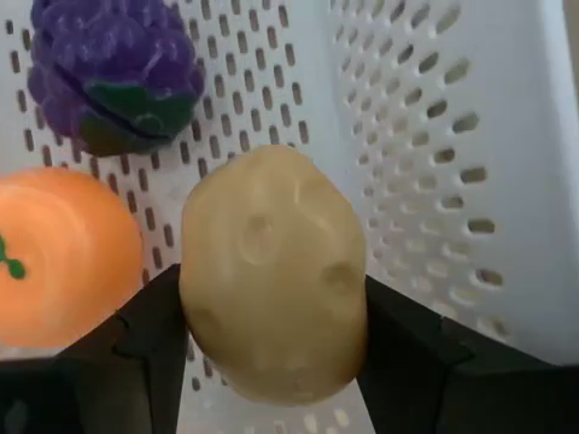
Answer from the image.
* **the tan-brown oval toy potato at pixel 274,300 maximum length:** 57 millimeters
* **greater camera distance (the dark purple lumpy toy, the tan-brown oval toy potato at pixel 274,300):** the dark purple lumpy toy
* **the tan-brown oval toy potato at pixel 274,300 est. width:** 39 millimeters
